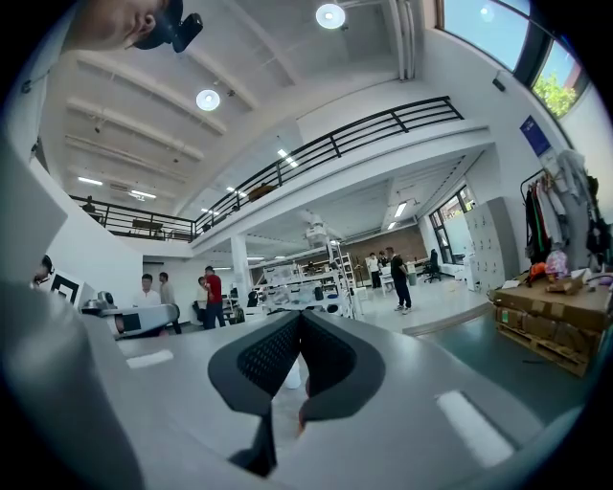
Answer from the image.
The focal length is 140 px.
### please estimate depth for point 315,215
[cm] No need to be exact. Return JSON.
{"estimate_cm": 250}

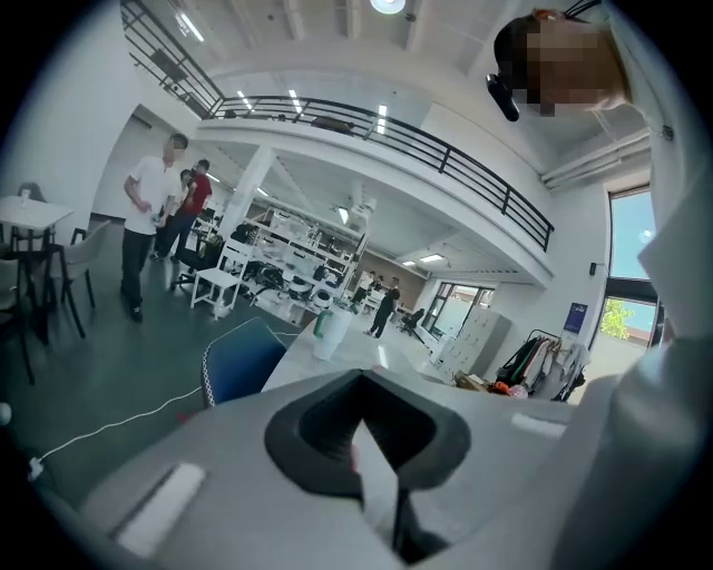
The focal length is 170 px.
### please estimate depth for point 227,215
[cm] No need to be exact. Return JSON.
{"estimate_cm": 214}

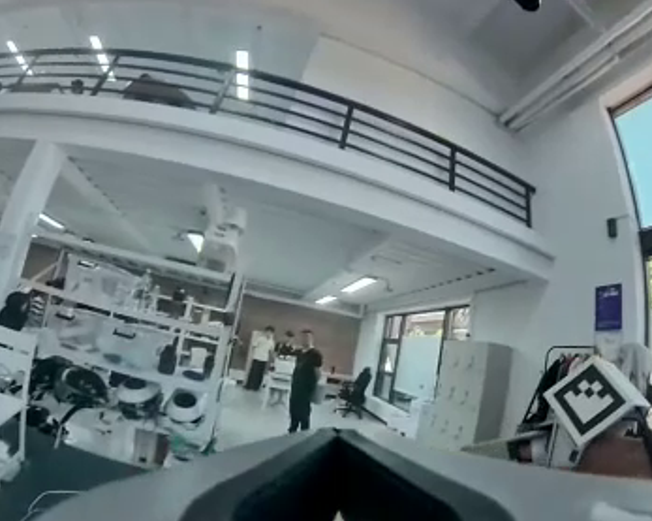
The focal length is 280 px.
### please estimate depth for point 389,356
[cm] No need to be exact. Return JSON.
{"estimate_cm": 544}

